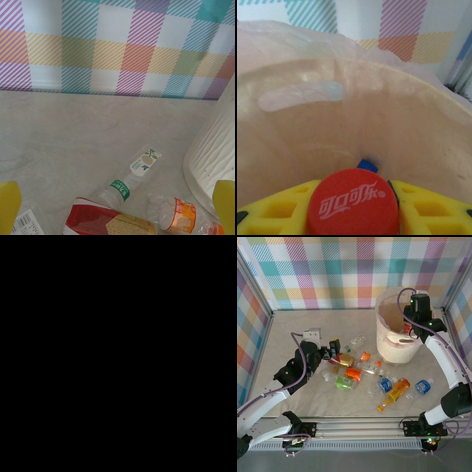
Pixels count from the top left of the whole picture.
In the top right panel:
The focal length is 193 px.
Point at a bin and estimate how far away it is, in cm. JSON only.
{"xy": [296, 136], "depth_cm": 24.0}
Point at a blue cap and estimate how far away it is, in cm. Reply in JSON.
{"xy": [367, 164], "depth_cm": 27.6}
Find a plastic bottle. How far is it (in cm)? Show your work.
Position in the image: (352, 200)
Endpoints: (309, 201), (396, 201)
Apparent size = 396 - 309 = 87 px
Real size ≈ 3.0 cm
Depth = focal length · real size / apparent size = 193 · 3.0 / 87 = 6.7 cm
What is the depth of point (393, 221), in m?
0.061
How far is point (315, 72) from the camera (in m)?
0.174
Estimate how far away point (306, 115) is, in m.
0.218
